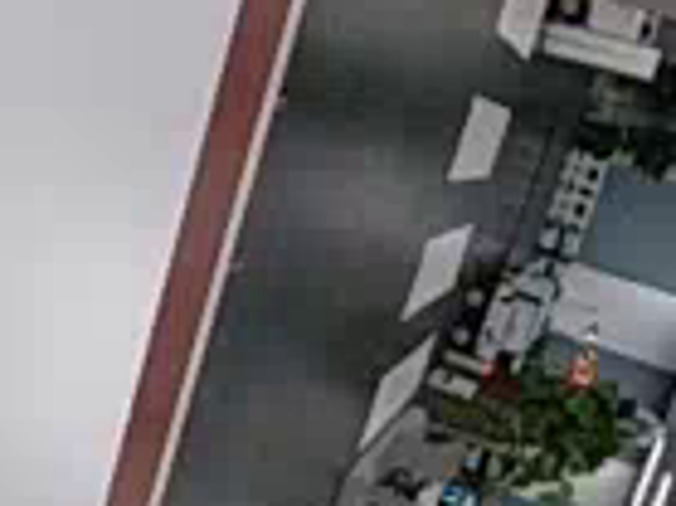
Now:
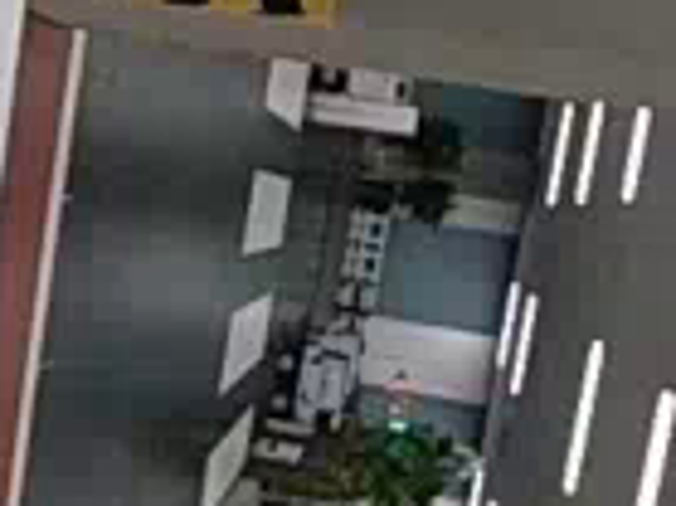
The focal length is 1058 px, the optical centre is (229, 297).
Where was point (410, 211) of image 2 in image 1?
[633, 160]
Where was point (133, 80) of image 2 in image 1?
out of view
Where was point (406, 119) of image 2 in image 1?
[645, 60]
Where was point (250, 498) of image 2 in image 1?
[417, 426]
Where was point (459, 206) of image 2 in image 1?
out of view
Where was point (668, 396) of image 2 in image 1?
out of view
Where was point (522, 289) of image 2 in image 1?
out of view
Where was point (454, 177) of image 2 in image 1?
out of view
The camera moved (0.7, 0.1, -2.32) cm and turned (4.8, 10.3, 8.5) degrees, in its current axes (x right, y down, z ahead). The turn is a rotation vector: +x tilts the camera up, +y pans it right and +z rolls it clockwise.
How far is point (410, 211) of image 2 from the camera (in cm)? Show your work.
Match in image 1: (633, 160)
Lens distortion: small
Corrected for the turn = (633, 160) rotated by (-4.8, -10.3, -8.5) degrees = (408, 212)
Parallax in x = 408 - 410 = -2 px, too small to triangulate
Depth by eye ≈ 1405.3 cm
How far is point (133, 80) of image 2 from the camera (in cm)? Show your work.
Match in image 1: out of view, so can't triangulate
Depth by eye ≈ 380.1 cm
